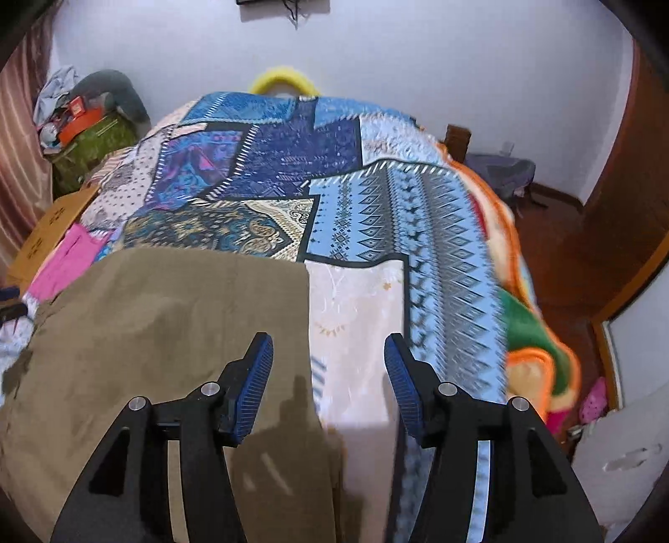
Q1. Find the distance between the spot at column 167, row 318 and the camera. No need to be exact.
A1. about 7 inches

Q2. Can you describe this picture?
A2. A black two-fingered gripper with blue pads is held over a bed covered in a blue patchwork spread and a plain khaki cloth, with a pale wall behind and piles of fabric and other items around the room.

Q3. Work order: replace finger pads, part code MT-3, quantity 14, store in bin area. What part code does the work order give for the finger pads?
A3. The part code for the finger pads is MT-3.

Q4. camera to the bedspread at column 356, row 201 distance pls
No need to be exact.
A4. about 11 inches

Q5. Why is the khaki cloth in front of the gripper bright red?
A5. It isn't red; it's a brownish olive.

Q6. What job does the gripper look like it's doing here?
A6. It seems to be handling or folding the khaki cloth laid out on the bed.

